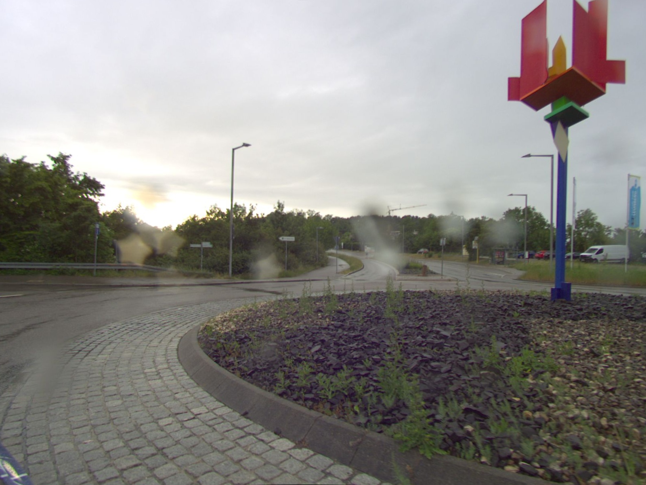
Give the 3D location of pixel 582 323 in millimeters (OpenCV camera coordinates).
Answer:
(4080, 1239, 6538)

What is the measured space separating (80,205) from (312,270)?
23.4 m

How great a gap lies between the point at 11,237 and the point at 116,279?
6933 mm

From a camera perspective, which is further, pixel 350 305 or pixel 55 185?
pixel 55 185

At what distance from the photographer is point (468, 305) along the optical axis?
859 centimetres

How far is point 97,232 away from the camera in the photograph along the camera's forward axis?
22304mm

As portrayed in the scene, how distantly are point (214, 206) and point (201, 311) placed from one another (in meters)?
28.9

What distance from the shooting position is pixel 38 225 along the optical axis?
2298 cm

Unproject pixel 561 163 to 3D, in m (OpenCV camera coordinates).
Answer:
(5.19, -1.67, 9.04)

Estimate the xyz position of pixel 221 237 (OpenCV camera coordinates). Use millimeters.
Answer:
(-10373, -452, 40566)

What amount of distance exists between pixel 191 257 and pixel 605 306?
29.3 metres

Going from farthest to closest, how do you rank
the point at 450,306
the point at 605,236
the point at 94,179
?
the point at 605,236 > the point at 94,179 > the point at 450,306

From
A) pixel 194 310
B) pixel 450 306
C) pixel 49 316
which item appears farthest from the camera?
pixel 194 310

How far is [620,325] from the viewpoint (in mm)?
6421

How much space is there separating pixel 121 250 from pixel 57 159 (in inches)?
314

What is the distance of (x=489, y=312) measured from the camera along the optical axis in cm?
755

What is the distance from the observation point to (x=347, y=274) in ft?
117

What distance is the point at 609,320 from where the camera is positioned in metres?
6.58

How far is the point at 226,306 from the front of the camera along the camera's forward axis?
12.7 m

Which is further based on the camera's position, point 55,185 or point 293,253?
point 293,253

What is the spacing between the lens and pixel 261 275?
32.8 meters

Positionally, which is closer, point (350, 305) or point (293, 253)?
point (350, 305)

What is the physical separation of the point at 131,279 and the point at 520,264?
45098 millimetres
